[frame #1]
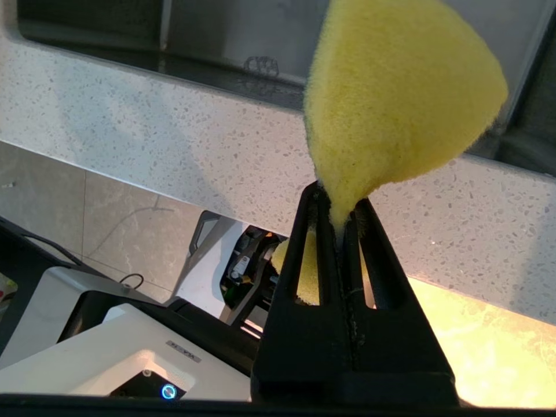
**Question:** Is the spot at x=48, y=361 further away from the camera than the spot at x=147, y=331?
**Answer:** No.

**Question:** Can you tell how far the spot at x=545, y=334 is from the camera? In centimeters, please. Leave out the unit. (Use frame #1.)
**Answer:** 106.6

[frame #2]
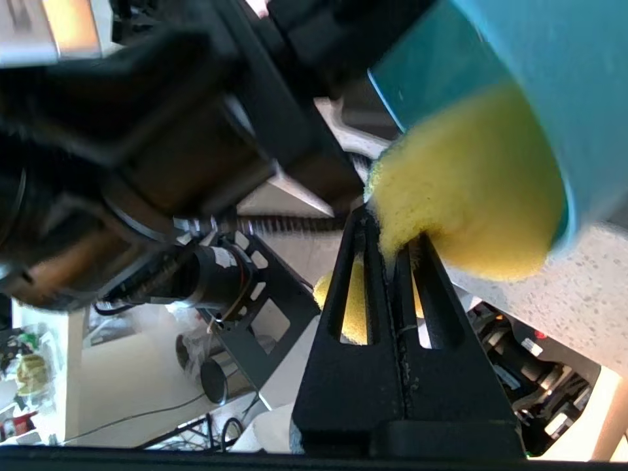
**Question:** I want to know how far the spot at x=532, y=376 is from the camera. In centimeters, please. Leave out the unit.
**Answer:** 96.4

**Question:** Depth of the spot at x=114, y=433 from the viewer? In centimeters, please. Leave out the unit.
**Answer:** 153.3

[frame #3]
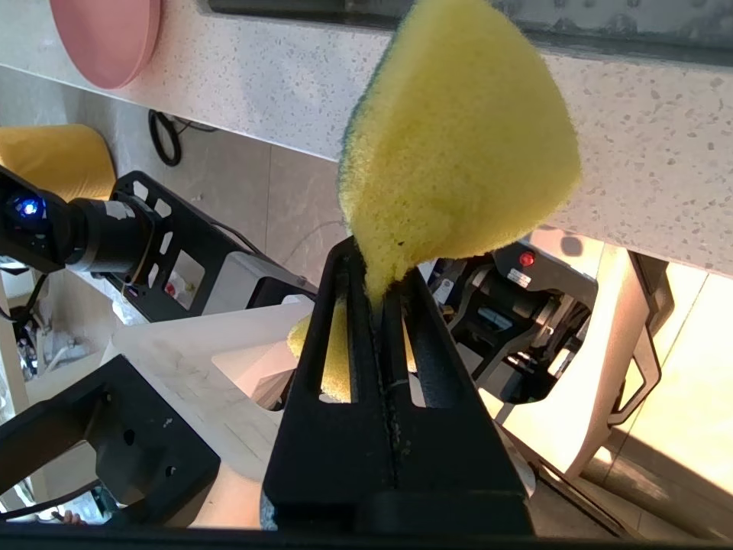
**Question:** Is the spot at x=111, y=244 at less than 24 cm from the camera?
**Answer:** No.

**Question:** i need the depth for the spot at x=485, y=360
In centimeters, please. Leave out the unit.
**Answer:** 97.7

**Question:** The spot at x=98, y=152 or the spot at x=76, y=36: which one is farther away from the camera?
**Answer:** spot at x=98, y=152

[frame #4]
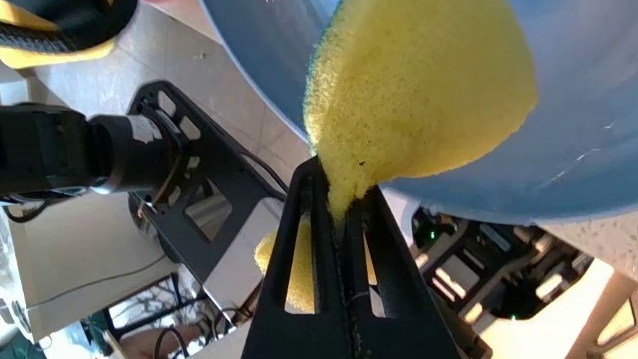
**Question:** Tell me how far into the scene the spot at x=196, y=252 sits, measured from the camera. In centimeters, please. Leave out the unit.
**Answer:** 52.6

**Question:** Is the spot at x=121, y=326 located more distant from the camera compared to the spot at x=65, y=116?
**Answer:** Yes.

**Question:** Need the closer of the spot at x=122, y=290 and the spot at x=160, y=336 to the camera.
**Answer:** spot at x=122, y=290

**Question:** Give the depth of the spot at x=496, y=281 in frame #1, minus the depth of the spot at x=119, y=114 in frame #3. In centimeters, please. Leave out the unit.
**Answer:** -178.4

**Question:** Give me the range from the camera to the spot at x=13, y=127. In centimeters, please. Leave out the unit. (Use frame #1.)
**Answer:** 37.5

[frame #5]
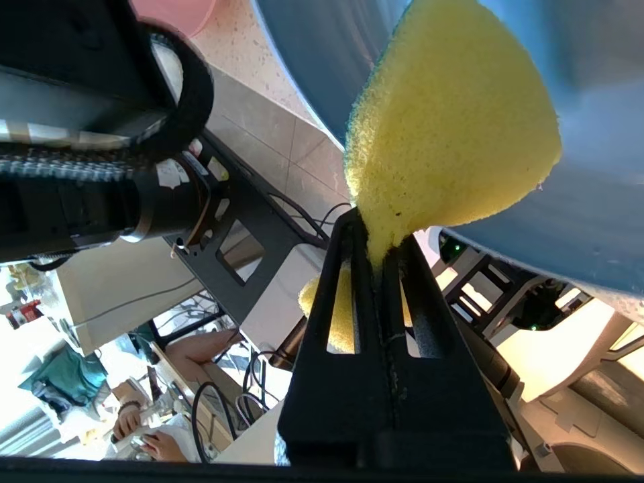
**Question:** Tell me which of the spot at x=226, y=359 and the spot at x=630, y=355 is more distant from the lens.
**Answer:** spot at x=226, y=359

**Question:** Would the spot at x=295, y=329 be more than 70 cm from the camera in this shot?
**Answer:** No.

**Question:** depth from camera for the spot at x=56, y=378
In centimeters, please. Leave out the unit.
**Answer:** 346.3

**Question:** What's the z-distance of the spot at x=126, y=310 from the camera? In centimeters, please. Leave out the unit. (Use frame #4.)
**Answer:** 205.6

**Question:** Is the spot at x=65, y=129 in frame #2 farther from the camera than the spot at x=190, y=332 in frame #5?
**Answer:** No.

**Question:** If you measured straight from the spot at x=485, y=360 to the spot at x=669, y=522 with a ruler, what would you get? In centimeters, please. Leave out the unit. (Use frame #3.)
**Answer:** 66.0

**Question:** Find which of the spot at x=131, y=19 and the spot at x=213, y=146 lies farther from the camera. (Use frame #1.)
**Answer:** spot at x=131, y=19

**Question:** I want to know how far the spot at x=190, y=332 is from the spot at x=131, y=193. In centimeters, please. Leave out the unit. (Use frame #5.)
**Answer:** 192.2

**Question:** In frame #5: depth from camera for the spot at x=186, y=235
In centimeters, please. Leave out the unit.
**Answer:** 49.6

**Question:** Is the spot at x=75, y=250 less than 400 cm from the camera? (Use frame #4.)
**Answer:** Yes.

